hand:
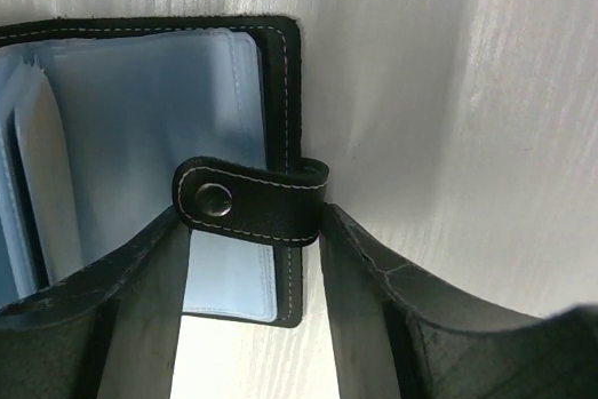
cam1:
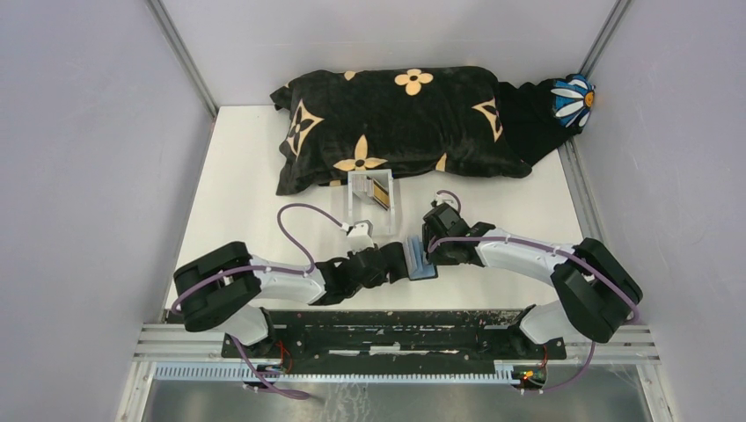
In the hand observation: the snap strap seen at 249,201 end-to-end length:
4cm
